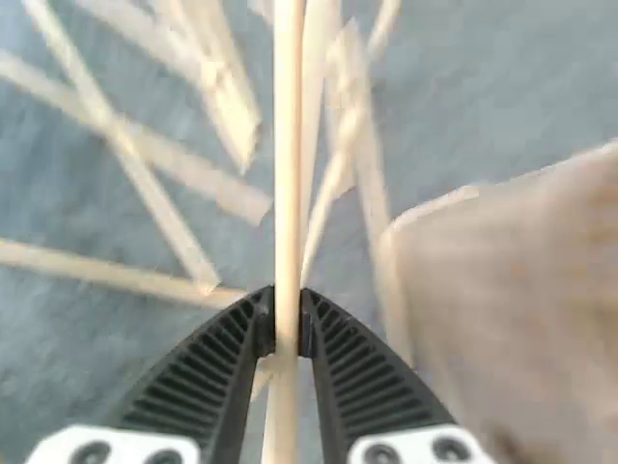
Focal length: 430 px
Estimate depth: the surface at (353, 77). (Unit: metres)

around 0.265 m

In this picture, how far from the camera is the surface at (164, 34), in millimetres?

around 256 mm

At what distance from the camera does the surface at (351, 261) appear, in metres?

around 0.258 m

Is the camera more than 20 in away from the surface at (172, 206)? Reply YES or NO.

NO

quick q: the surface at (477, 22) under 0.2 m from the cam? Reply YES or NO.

NO

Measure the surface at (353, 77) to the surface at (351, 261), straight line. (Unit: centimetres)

around 11.1 cm

